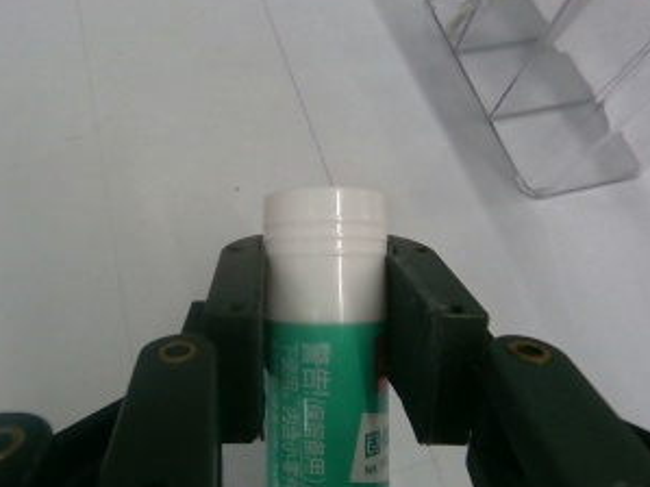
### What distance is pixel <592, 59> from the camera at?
6.3 inches

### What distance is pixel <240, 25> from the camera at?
9.2 inches

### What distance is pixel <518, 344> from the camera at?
2.9 inches

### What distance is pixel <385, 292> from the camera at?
3.7 inches

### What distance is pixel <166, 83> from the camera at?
8.5 inches

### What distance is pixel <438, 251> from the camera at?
7.7 inches

